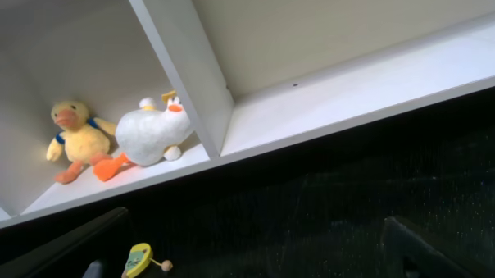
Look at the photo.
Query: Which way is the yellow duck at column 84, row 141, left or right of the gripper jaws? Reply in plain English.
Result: Looks like left.
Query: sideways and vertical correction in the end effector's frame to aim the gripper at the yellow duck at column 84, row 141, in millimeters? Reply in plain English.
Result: Go 286 mm left and 140 mm down.
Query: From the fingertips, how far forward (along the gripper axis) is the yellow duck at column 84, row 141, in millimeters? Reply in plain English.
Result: 289 mm or so.
